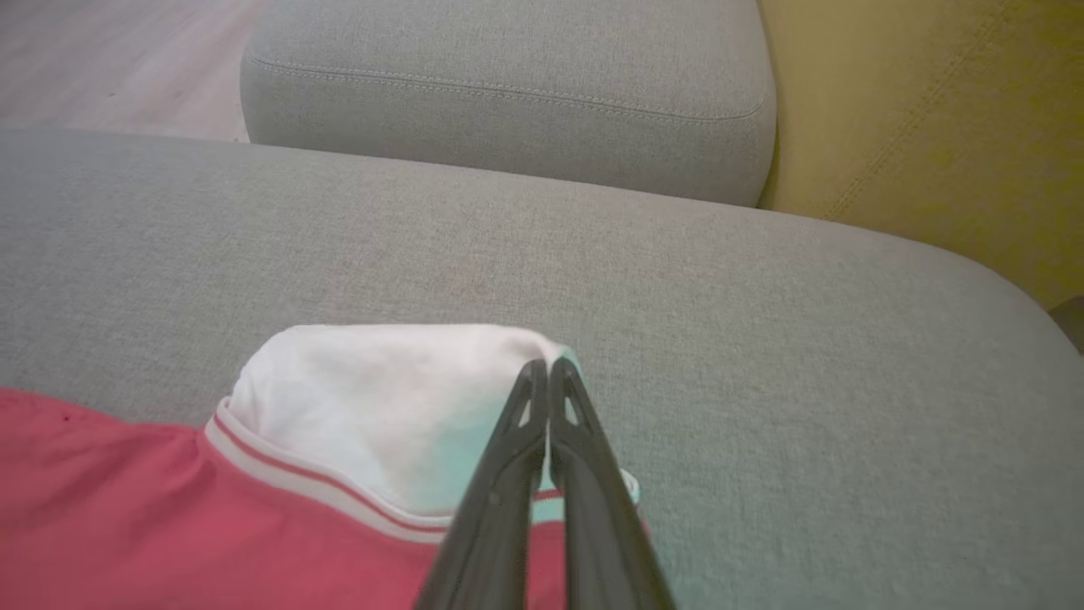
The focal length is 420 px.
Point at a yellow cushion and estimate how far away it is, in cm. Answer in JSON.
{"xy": [932, 128], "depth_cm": 28.8}
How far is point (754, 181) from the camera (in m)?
0.421
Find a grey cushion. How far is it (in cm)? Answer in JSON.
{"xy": [509, 84], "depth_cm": 38.3}
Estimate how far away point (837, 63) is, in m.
0.352
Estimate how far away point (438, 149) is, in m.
0.414
